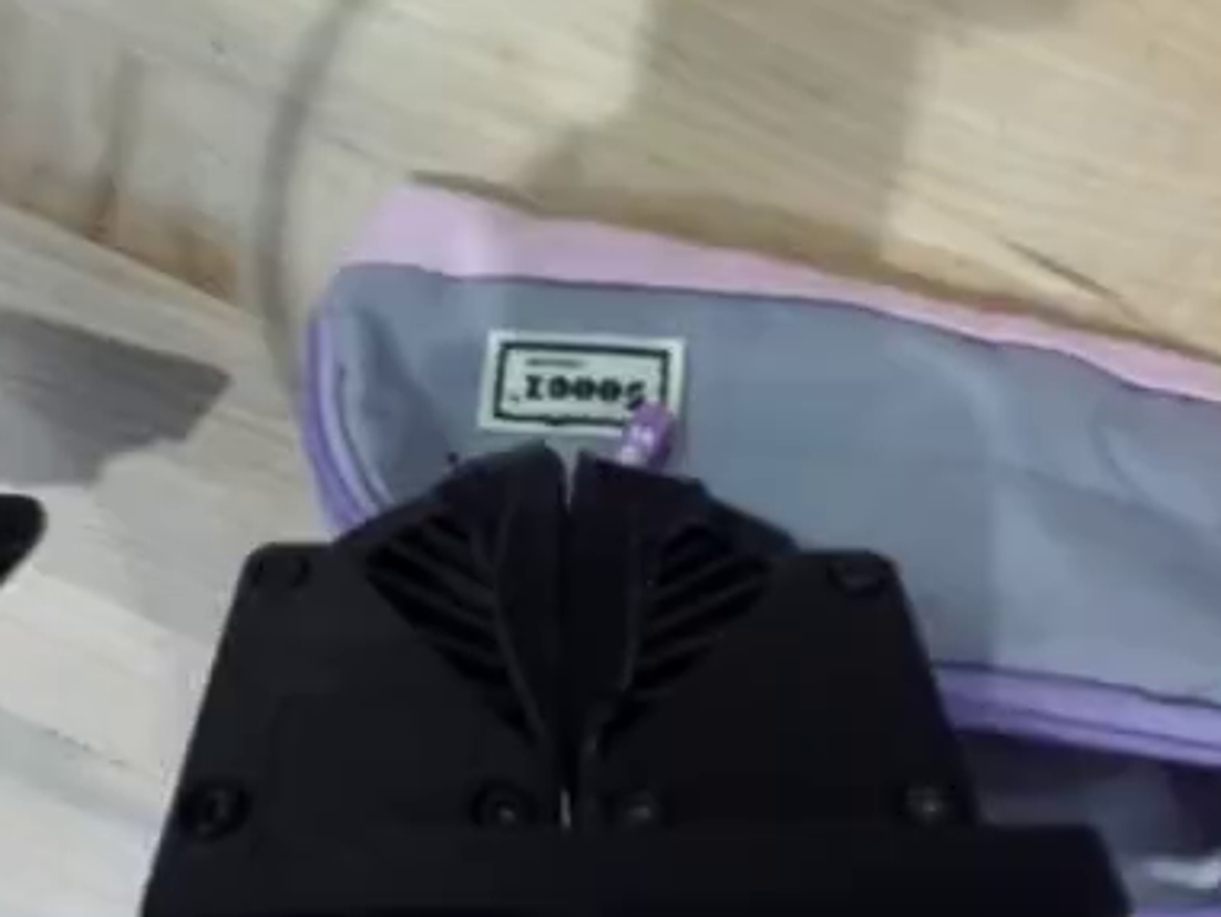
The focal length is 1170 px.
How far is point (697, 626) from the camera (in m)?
0.139
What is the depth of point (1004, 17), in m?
0.251
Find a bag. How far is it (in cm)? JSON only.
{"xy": [1180, 623], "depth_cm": 21.1}
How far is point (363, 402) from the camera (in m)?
0.231
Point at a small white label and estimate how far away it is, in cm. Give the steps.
Location: (568, 383)
Edges: (485, 380), (684, 388)
Span in the image = sqrt((684 - 485)**2 + (388 - 380)**2) = 199 px
Physical span ~ 3.9 cm
Depth = focal length * physical span / span in the image = 1170 * 3.9 / 199 = 22.9 cm
